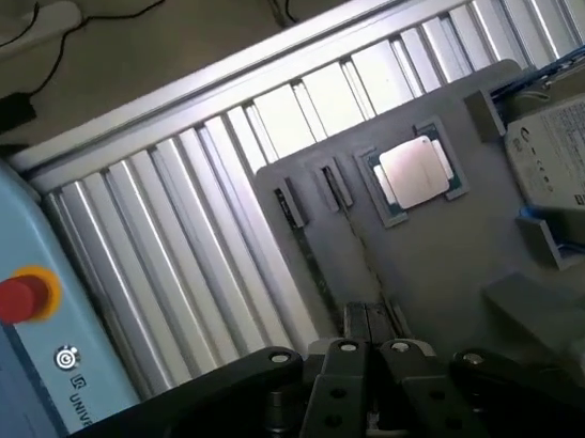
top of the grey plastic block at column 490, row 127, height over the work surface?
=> 49 mm.
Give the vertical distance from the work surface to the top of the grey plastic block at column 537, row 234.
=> 49 mm.
